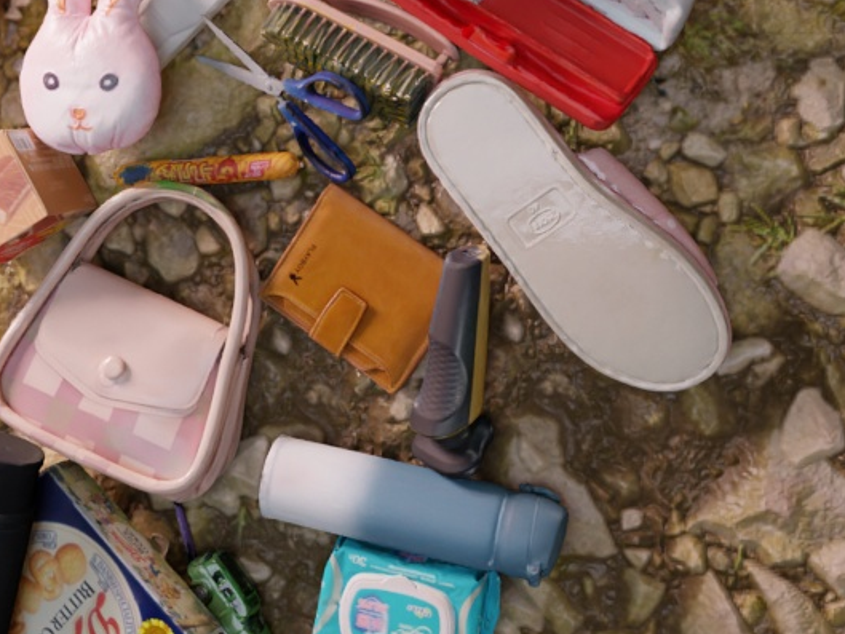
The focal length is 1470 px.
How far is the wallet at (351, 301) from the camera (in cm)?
110.1
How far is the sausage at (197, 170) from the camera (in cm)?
114.3
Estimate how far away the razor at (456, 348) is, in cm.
105.3
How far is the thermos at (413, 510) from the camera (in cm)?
107.7
